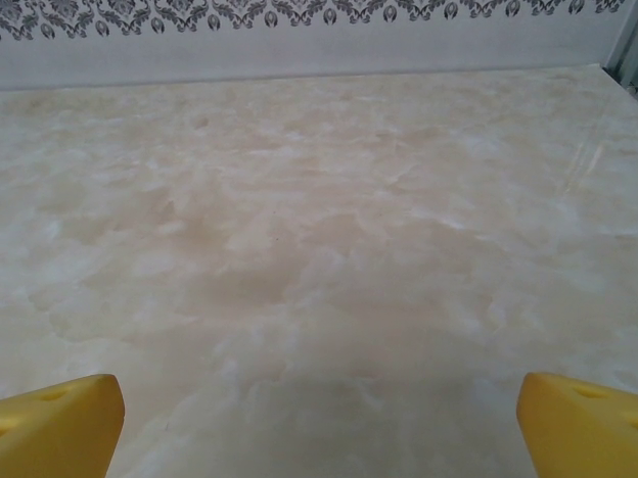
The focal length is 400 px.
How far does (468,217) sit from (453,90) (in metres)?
0.174

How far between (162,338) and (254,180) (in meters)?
0.132

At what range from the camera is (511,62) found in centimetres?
42.7

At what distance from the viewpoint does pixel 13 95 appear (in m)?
0.411

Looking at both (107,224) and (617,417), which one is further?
(107,224)

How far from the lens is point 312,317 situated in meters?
0.205

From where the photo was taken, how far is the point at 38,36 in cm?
42.7

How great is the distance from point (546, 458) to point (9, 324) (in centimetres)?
24.8

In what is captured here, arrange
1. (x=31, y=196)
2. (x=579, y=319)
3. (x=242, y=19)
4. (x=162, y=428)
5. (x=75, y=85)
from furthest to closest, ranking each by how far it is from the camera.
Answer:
(x=75, y=85) > (x=242, y=19) > (x=31, y=196) > (x=579, y=319) > (x=162, y=428)

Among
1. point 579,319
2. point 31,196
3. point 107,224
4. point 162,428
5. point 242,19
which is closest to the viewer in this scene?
point 162,428

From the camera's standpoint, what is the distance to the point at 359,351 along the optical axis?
7.45 inches

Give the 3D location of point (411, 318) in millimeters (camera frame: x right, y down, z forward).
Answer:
(46, 40, 201)

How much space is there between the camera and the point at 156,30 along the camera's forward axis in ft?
1.377

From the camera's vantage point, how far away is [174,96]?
1.283ft

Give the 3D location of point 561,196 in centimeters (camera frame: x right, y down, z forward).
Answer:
(15.8, -2.7, 25.9)

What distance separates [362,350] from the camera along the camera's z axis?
190mm

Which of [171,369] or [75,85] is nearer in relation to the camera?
[171,369]

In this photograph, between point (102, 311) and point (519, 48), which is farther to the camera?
point (519, 48)

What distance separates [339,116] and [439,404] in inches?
9.88

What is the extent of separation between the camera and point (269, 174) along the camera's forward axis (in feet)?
0.960

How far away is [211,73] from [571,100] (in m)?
0.357

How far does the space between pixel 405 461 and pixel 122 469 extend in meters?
0.113

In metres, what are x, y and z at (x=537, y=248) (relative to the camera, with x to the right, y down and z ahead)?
(0.125, 0.006, 0.229)
